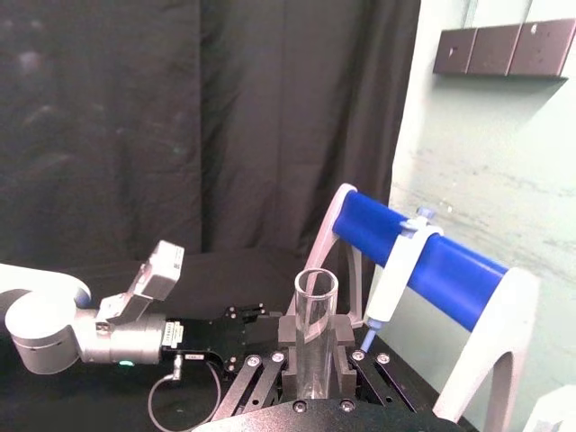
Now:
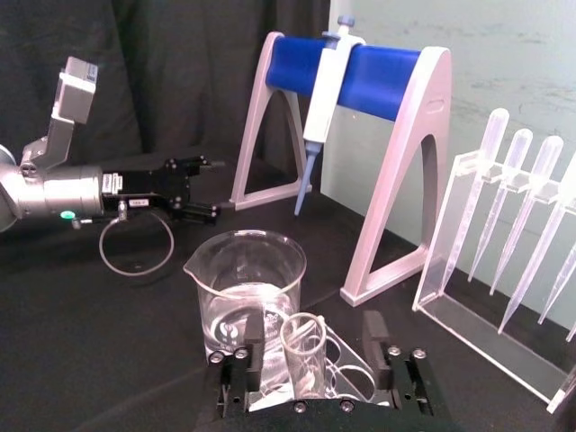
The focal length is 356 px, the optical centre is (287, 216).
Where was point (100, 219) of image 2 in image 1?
[154, 365]
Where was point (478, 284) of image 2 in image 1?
out of view
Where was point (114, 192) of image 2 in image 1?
[174, 345]
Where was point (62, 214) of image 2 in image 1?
[121, 362]
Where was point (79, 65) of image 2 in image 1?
[168, 250]
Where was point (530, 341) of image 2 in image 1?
out of view
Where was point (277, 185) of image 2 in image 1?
hidden
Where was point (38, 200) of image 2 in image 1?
[103, 349]
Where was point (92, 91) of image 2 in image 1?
[175, 279]
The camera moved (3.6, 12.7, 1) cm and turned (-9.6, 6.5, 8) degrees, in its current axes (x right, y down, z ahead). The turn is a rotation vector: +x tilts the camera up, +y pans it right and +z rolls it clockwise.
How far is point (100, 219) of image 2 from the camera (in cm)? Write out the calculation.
Match in image 1: (154, 365)
Lens distortion: small
Without the rotation = (154, 365) rotated by (9.6, -6.5, -8) degrees = (133, 323)
Disparity in y = 323 - 219 = 104 px
Pixels from centre = 323 - 216 = 107 px
Depth = (focal length * move down - pixels from centre * move ahead) / disparity = (356 * 12.7 - 107 * 1) / 104 = (4521.2 - 107) / 104 = 4414.2 / 104 = 42.4 cm
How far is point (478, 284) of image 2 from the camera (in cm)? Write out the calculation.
Match in image 1: out of view, so can't triangulate
Depth by eye ~ 46.3 cm
